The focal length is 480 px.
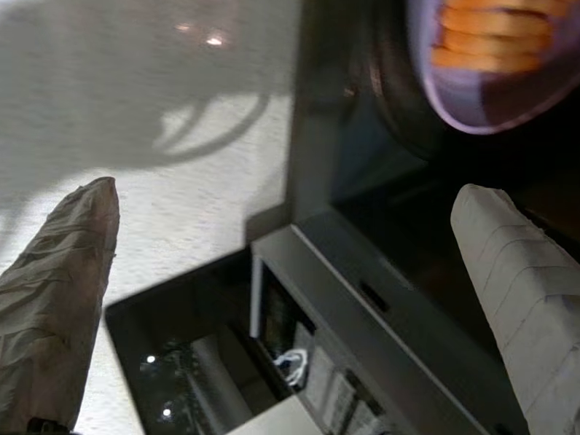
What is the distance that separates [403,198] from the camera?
0.965ft

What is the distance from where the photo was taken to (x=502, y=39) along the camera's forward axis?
0.243 m

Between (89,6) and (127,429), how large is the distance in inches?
14.62

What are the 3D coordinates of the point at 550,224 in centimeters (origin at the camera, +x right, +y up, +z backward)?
(14.8, -0.4, -28.7)

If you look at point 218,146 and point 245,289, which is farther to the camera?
point 245,289

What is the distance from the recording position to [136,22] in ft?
0.720

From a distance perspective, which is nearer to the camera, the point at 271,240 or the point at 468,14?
the point at 468,14

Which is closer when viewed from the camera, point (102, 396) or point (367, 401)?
point (367, 401)

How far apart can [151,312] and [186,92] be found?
0.164 m

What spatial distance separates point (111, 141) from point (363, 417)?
206mm

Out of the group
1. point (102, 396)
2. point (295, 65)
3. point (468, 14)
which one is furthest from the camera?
point (102, 396)

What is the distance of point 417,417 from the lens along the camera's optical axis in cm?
23.9

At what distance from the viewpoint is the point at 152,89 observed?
0.244 metres

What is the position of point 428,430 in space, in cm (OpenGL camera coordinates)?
(6.6, -10.3, -23.5)

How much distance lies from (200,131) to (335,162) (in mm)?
80

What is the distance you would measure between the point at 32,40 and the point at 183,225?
0.147m

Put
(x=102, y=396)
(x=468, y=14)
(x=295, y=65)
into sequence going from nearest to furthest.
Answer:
(x=468, y=14) < (x=295, y=65) < (x=102, y=396)

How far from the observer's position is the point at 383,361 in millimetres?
259

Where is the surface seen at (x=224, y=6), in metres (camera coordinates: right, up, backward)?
(-0.033, 0.106, -0.240)

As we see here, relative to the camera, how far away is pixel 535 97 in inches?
10.65

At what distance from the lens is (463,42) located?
0.228 m

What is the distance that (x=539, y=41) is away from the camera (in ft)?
0.859

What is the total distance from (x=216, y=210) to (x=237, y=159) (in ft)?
0.133
